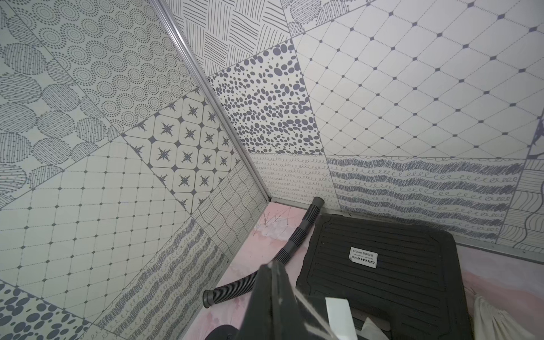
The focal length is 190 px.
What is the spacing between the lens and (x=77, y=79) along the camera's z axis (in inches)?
18.44

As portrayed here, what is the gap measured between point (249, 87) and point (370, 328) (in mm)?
663

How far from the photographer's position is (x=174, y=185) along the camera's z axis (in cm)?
66.3

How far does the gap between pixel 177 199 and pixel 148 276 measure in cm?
23.9

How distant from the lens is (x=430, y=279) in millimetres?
436

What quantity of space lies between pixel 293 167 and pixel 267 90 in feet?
0.98

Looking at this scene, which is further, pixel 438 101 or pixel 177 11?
pixel 177 11

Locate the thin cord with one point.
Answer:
[309,306]

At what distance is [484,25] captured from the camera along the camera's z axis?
0.29m

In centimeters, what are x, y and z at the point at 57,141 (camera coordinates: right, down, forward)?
(-49.9, -5.3, 44.7)

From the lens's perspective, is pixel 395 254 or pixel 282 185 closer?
pixel 395 254

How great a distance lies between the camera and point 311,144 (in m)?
0.64

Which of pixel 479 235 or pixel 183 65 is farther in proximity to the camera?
pixel 183 65

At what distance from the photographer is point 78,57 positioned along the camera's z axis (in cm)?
46.7

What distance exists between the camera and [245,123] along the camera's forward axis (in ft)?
2.49

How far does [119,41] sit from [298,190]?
767 millimetres

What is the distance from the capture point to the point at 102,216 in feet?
1.70

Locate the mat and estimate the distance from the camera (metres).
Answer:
(383,264), 0.499 metres

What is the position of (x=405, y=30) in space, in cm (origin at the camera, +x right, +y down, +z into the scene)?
(24.8, -23.0, 34.5)
